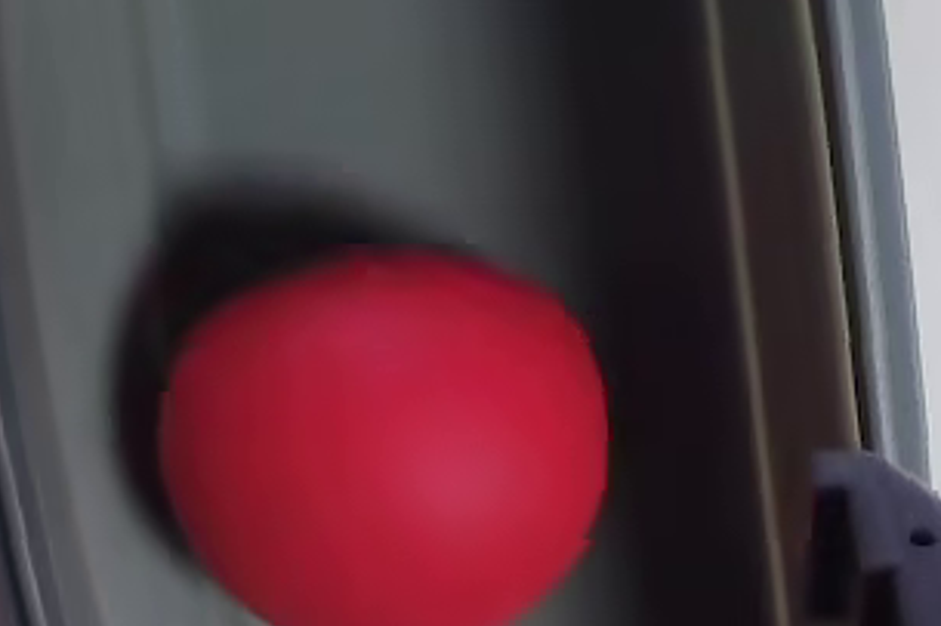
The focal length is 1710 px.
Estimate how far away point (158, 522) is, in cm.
23.2
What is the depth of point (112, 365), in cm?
22.6
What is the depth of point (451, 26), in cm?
25.5
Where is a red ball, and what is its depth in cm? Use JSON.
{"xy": [384, 427], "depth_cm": 20.1}
